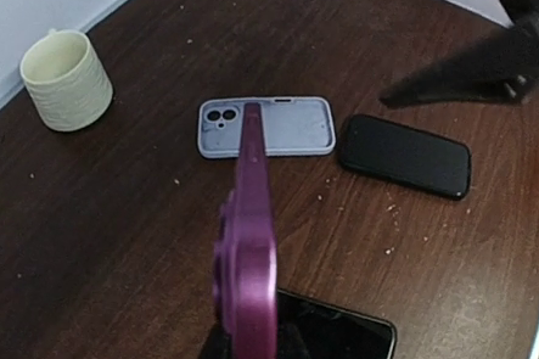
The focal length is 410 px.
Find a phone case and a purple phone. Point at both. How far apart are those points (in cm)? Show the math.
Phone case: at (299, 129), depth ≈ 46.2 cm
Purple phone: at (245, 248), depth ≈ 6.5 cm
Difference in the image plane ≈ 6.1 cm
Depth difference = 46.2 - 6.5 = 39.7 cm
Straight-line distance = √(difference in the image plane² + depth difference²) = √(6.1² + 39.7²) = 40.2 cm
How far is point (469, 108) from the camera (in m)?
0.483
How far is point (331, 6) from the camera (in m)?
0.612
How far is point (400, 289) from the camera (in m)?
0.353
